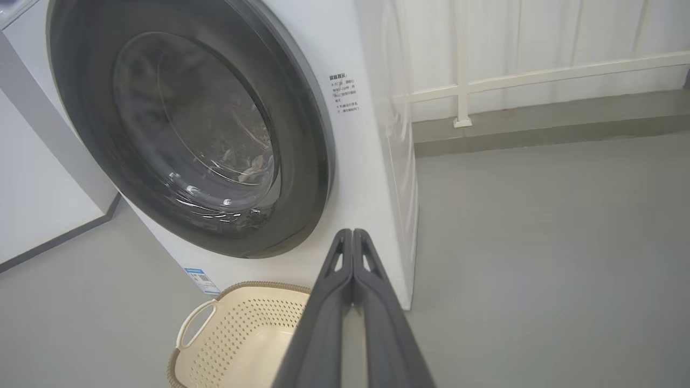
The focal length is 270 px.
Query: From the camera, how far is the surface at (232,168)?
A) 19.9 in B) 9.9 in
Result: A
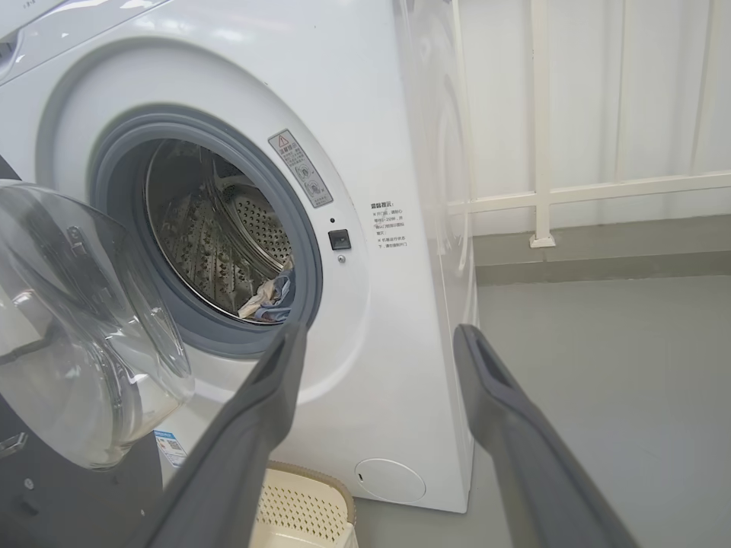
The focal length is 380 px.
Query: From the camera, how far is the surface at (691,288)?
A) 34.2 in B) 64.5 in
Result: A
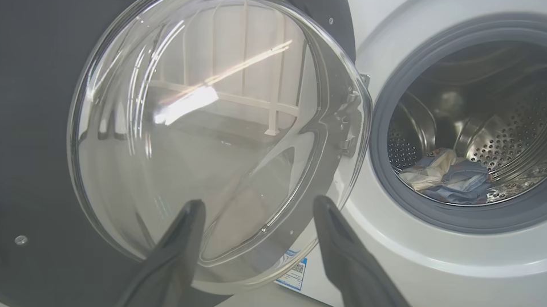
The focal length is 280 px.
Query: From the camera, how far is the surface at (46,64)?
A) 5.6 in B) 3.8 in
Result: A
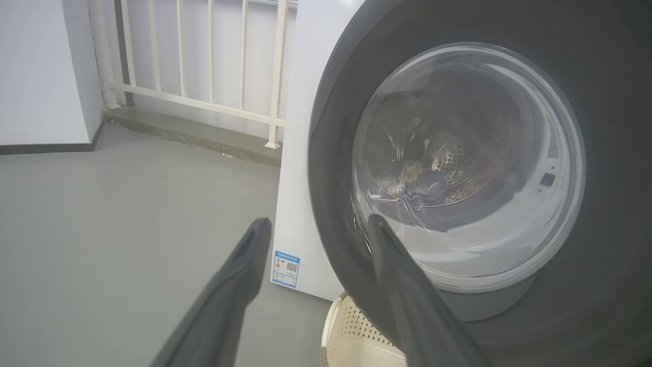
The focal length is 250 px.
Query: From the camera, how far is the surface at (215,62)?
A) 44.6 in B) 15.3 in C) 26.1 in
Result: A
